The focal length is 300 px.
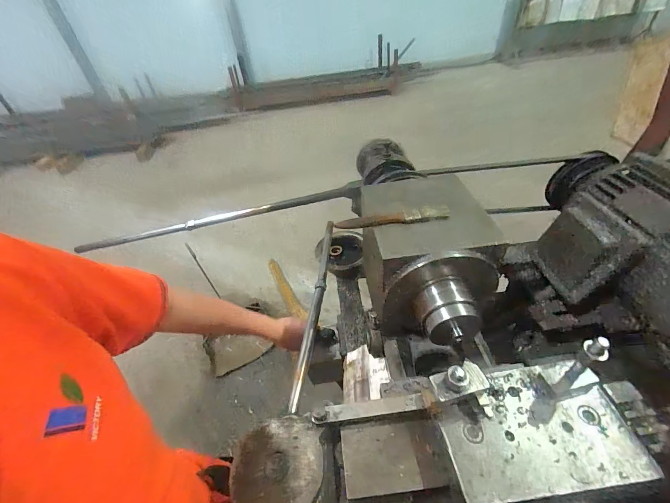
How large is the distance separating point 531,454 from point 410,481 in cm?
12.2

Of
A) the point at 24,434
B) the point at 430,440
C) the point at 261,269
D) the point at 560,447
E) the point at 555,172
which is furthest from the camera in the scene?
the point at 261,269

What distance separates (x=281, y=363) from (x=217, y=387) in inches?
11.41

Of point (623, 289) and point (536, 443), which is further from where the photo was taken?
point (623, 289)

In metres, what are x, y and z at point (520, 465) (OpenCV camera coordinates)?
(0.176, 0.202, 0.287)

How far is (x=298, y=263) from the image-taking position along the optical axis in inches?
83.08

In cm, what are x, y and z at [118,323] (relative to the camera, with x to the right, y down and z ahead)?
(-21.8, 7.2, 30.5)

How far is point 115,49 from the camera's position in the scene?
72.4 cm

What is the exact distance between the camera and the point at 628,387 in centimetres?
34.2

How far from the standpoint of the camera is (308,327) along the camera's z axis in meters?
0.466

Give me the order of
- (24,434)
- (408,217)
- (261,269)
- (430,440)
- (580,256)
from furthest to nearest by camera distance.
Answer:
(261,269), (580,256), (408,217), (430,440), (24,434)

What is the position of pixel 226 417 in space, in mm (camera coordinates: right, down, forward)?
(-447, 683, 1250)

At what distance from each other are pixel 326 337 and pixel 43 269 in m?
0.509

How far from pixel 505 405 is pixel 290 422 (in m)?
0.242

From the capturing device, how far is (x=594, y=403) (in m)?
0.317

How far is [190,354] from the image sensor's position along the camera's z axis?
55.22 inches

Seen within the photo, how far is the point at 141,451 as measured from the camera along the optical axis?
0.858ft

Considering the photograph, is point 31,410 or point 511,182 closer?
point 31,410

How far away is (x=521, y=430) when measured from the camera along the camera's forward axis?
307 millimetres

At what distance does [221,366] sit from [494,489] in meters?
1.335

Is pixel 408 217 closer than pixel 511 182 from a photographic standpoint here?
Yes

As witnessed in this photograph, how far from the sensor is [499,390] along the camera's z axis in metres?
0.338

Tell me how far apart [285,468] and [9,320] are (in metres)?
0.279
